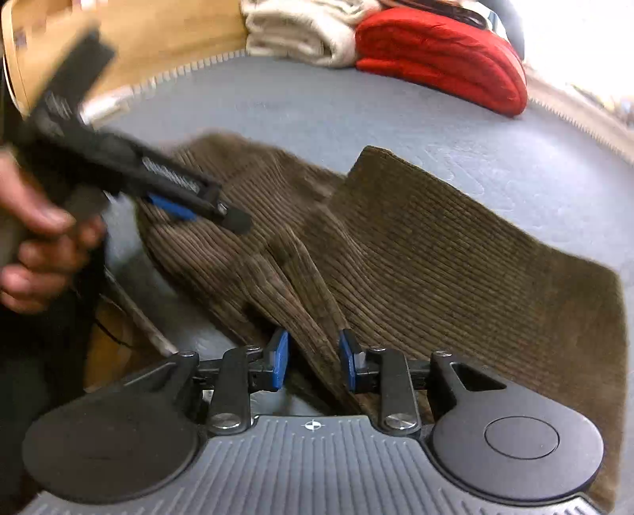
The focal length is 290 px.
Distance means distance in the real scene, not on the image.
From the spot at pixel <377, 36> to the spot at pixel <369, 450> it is 1.071 metres.
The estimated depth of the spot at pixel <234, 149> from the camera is 0.325 metres.
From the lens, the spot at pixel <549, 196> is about 0.401 metres away.
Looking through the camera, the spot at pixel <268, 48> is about 1.003 metres away.
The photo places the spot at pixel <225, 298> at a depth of 0.207 metres.
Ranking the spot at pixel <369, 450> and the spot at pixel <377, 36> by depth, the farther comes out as the spot at pixel <377, 36>.
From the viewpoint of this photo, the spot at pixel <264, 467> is 0.044 metres away.
